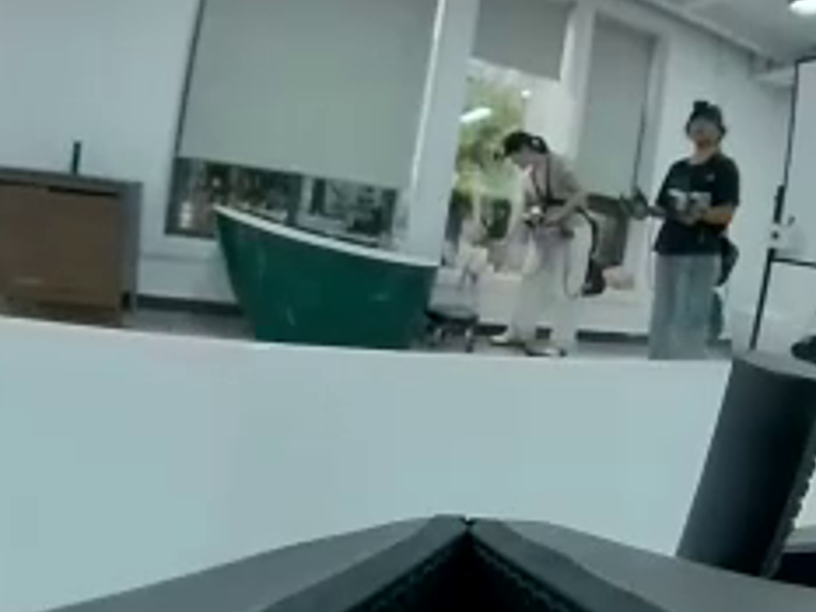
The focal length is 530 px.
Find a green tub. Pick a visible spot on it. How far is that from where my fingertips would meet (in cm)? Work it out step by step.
Where the fingertips would meet: pixel (495, 508), depth ≈ 11.0 cm
Green tub: pixel (299, 285), depth ≈ 250.0 cm
Ahead = object depth − fingertip depth = 250.0 − 11.0 = 239.0 cm
Right of the fingertips ≈ -78.5 cm
Down from the fingertips ≈ 3.9 cm
Distance = √(ahead² + right² + down²) = √(239.0² + (-78.5)² + 3.9²) = 251.6 cm
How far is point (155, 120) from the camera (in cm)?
276.5
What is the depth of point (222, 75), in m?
2.91
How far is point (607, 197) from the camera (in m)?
4.03
